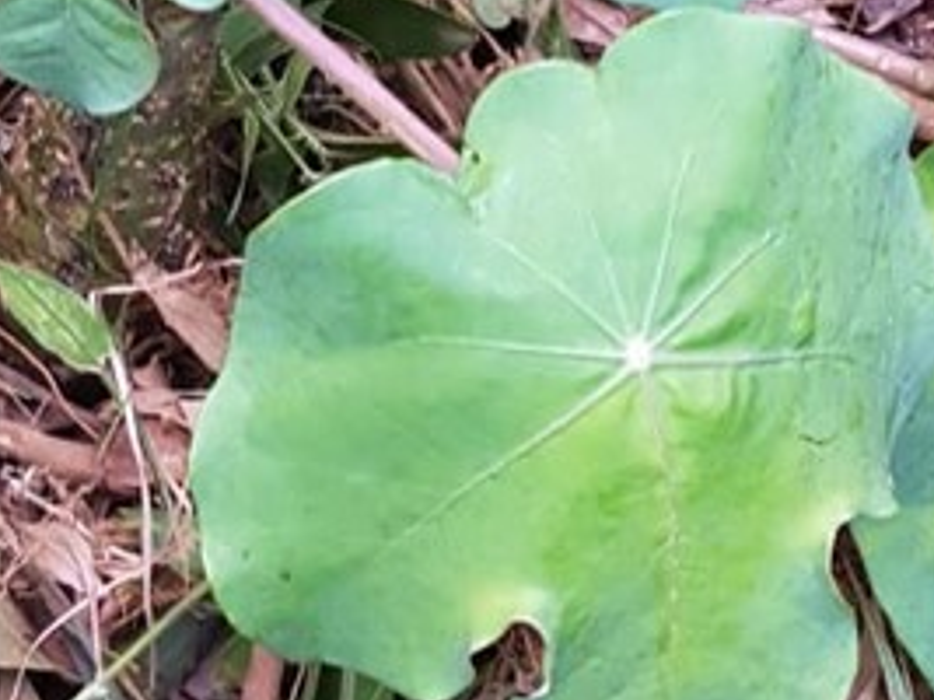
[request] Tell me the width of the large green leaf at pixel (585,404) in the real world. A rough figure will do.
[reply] 17 centimetres.
